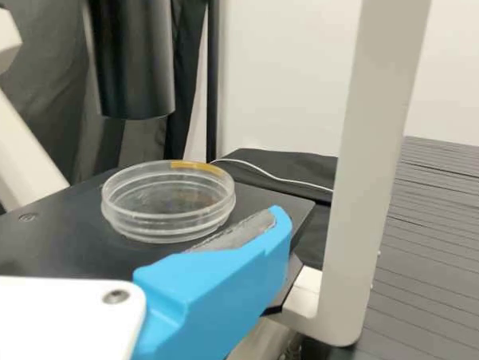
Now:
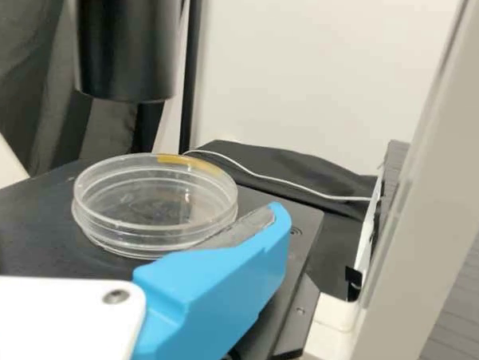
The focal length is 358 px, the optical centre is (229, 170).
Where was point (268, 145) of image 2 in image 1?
[289, 150]
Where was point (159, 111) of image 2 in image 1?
[186, 126]
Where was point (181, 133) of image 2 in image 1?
[207, 144]
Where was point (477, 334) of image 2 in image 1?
[437, 296]
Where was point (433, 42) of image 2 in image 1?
[442, 38]
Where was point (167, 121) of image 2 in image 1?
[194, 134]
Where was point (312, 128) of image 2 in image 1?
[331, 130]
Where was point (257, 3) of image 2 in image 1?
[268, 17]
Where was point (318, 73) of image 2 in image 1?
[332, 77]
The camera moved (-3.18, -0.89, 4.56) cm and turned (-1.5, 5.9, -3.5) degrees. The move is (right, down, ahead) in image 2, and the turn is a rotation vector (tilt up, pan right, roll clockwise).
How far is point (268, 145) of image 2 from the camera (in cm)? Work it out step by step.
In image 1: (289, 150)
Lens distortion: small
Corrected for the turn = (289, 150) rotated by (1.5, -5.9, 3.5) degrees = (253, 143)
Parallax in x = 253 − 268 = -15 px
Pixels from centre = 253 − 229 = 24 px
Depth = (focal length × move right − pixels from centre × move ahead) ÷ parallax = (358 × (-3.18) − 24 × 4.56) ÷ (-15) = (-1138.44 − 109.44) ÷ (-15) = -1247.88 ÷ (-15) = 83.2 cm
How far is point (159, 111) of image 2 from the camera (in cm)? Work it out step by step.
In image 1: (186, 126)
Lens distortion: small
Corrected for the turn = (186, 126) rotated by (1.5, -5.9, 3.5) degrees = (151, 112)
Parallax in x = 151 − 159 = -8 px, too small to triangulate
Depth by eye ≈ 92.5 cm
